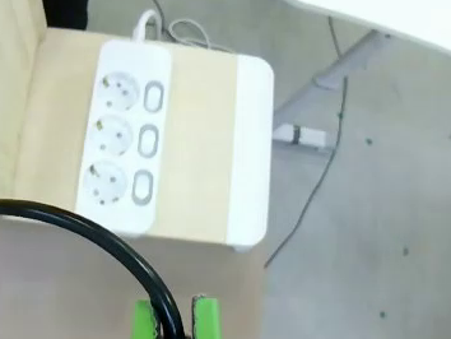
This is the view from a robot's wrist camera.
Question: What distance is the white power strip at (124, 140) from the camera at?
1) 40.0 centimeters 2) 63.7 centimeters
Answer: 1)

